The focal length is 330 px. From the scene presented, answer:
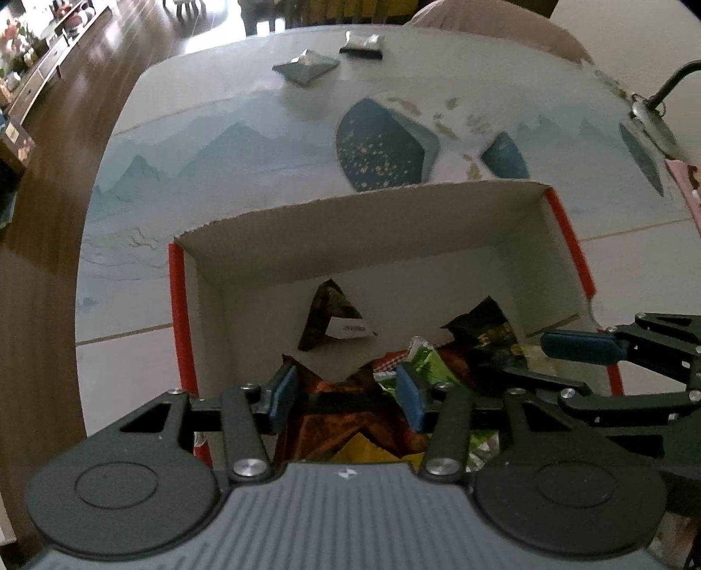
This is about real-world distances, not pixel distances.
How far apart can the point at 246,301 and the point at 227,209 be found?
0.10 m

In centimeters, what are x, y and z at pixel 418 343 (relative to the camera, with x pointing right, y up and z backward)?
(5.0, -3.5, -22.3)

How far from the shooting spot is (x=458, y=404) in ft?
0.29

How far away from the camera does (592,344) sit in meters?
0.14

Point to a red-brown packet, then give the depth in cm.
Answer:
(351, 403), 20.3 cm

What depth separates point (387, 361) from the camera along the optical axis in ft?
0.83

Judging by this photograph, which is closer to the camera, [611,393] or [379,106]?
[611,393]

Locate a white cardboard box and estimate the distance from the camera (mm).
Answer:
(373, 236), 240 mm

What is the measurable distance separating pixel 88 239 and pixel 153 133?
16.0cm

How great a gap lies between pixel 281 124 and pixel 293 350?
259 mm

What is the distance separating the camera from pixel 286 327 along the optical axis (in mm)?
269

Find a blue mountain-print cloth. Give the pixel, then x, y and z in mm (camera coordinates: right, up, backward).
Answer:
[228, 145], at (-134, 168, -331)

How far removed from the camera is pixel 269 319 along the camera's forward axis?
27.0cm

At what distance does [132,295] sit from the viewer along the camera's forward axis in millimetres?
270

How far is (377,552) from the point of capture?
0.127 ft

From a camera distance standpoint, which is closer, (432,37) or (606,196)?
(606,196)

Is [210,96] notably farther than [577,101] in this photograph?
No

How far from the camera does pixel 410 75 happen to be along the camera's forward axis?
15.55 inches

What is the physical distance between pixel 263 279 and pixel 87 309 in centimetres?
20.1

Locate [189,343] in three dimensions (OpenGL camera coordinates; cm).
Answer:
(-8.5, -2.8, -16.3)

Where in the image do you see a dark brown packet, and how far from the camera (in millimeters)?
(334, 322), 238 millimeters
